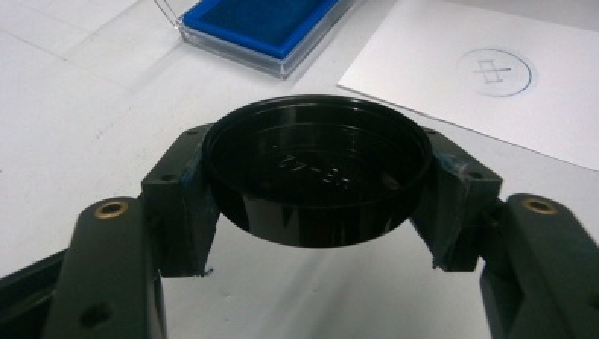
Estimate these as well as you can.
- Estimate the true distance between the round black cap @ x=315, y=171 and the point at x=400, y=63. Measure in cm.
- about 13 cm
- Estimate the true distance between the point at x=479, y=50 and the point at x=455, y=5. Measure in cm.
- about 5 cm
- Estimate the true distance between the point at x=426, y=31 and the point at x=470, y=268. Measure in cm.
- about 18 cm
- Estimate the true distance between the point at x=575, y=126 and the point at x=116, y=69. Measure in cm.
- about 27 cm
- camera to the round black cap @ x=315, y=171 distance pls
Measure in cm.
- about 10 cm
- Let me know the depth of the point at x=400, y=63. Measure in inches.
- about 8 in
